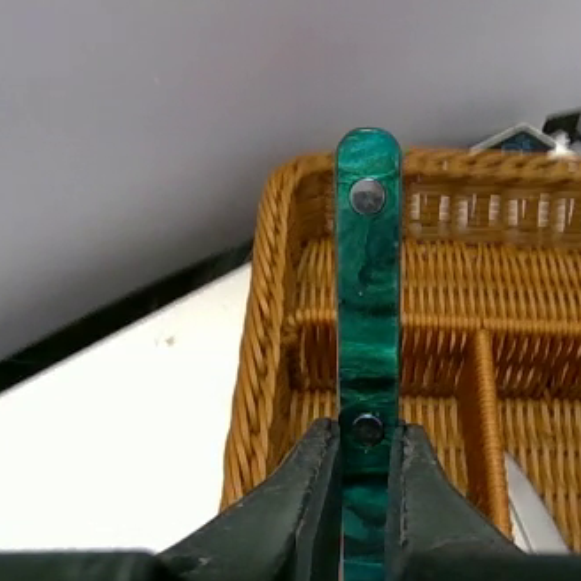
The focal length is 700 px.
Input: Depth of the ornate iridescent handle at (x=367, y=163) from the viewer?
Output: 0.123 m
